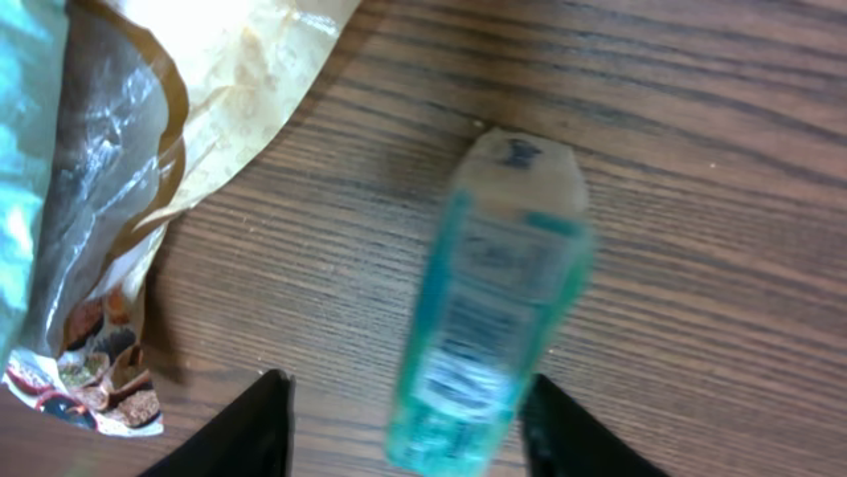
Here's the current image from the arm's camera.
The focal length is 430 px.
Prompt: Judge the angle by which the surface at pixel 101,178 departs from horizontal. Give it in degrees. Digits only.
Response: 31

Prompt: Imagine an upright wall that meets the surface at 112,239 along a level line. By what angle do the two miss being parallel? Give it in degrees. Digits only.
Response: 20

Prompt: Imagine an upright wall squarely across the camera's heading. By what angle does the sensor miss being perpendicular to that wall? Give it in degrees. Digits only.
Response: 28

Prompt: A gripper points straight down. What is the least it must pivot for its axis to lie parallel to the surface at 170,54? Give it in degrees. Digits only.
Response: 81

